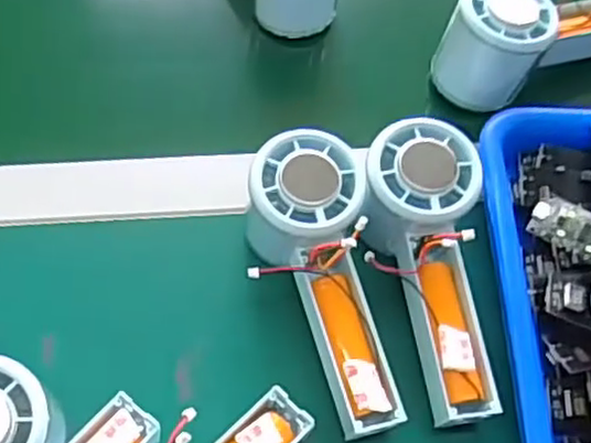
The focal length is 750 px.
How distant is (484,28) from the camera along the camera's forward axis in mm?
445

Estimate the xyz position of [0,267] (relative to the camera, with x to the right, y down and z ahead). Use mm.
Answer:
(-168, 26, 410)

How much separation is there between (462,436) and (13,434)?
0.713 feet

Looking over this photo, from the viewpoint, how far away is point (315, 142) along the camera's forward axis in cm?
38.3

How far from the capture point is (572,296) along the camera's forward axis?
0.377 metres

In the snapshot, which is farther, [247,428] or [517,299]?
[517,299]

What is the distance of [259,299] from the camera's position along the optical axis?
15.76 inches

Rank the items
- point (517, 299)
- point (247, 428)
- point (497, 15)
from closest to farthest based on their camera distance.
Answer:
point (247, 428) → point (517, 299) → point (497, 15)

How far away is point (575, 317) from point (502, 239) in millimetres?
55

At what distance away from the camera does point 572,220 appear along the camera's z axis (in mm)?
400

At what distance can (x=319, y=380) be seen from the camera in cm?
37.9

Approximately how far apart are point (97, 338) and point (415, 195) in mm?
181

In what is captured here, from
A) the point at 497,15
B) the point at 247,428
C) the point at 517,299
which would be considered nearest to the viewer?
the point at 247,428

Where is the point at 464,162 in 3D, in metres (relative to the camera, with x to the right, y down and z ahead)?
(0.084, -0.029, 0.389)

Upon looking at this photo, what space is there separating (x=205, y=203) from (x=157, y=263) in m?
0.044

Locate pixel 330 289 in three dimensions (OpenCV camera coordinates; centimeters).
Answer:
(1.7, 3.4, 37.5)

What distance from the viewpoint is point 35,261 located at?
1.364 feet

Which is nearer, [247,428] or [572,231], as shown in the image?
[247,428]

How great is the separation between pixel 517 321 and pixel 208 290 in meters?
0.160

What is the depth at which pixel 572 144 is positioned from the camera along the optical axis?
443mm

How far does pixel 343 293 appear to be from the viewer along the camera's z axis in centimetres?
37.6
